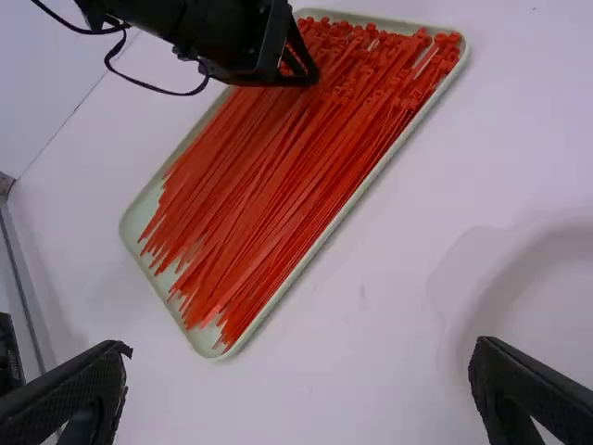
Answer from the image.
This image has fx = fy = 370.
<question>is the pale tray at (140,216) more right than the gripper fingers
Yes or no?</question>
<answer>No</answer>
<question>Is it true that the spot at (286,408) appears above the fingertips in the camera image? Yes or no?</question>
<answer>No.</answer>
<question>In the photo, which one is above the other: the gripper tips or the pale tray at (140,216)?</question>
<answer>In the photo, the pale tray at (140,216) is above the gripper tips.</answer>
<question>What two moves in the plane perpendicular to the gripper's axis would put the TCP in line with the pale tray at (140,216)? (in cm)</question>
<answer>Shift 19.8 cm left and 11.2 cm down.</answer>
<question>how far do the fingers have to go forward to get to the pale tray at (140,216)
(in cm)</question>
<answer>I'd say 34.0 cm.</answer>
